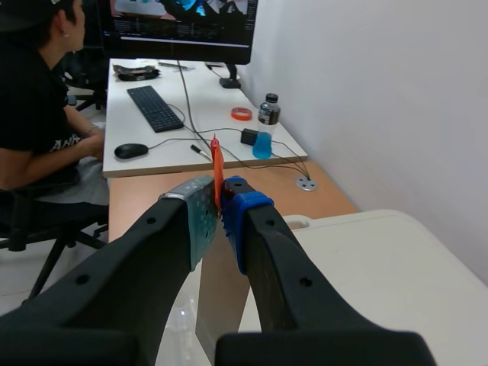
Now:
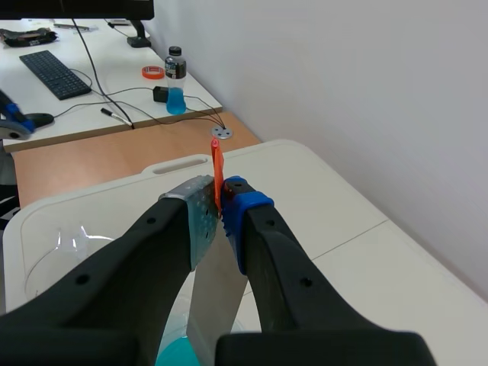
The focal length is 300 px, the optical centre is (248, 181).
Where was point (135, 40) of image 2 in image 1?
[227, 81]
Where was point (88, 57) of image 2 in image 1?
[184, 94]
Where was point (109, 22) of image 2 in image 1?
[207, 64]
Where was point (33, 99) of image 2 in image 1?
[132, 130]
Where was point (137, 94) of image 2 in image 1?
[226, 135]
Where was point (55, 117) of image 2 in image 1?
[149, 149]
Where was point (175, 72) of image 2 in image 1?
[269, 118]
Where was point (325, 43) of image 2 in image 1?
[449, 107]
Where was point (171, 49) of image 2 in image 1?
[268, 95]
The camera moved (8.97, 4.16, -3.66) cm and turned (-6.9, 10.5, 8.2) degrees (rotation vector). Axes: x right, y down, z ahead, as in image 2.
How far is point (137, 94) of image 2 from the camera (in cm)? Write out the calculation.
Same point in image 1: (226, 135)
Lens distortion: small
Without the rotation = (226, 135) rotated by (6.9, -10.5, -8.2) degrees = (159, 103)
Parallax in x = 159 - 137 = 22 px
Pixels from centre = 159 - 248 = -89 px
Depth = (focal length * move right - pixels from centre * move ahead) / parallax = (300 * 8.97 - (-89) * (-3.66)) / 22 = (2691 - 325.74) / 22 = 2365.26 / 22 = 107.5 cm
